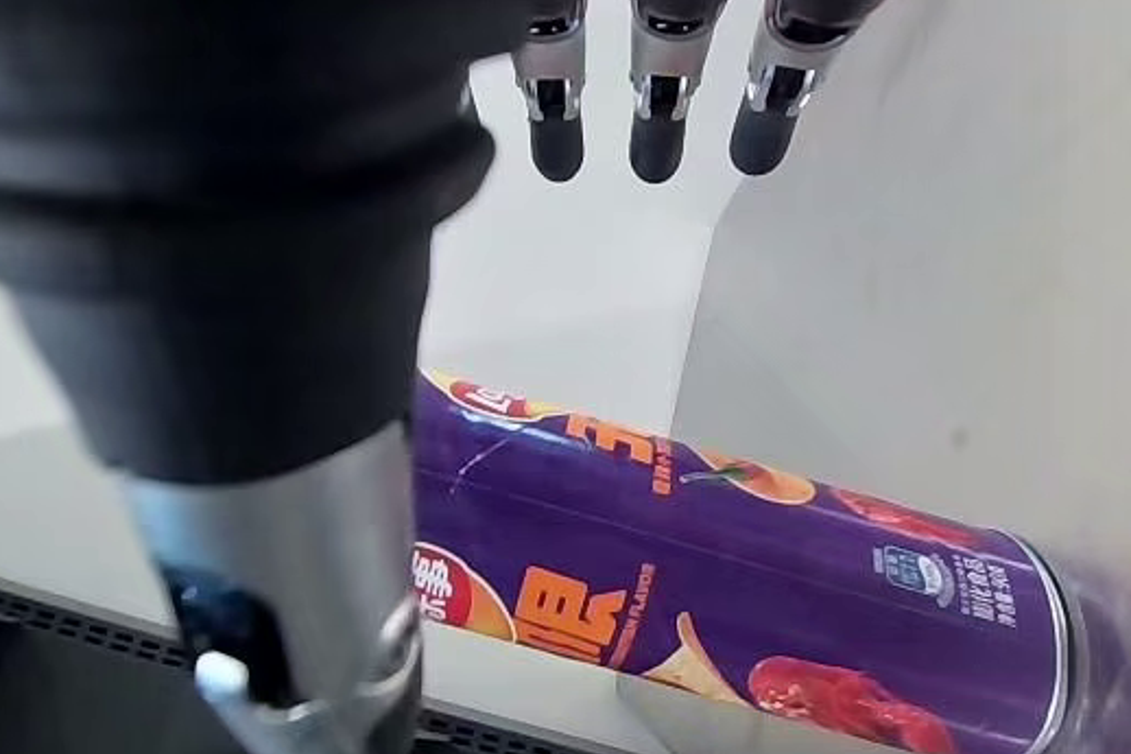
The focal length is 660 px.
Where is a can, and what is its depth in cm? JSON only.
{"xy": [717, 575], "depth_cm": 16.8}
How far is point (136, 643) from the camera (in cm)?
65.8
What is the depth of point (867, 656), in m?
0.169
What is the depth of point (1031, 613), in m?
0.181
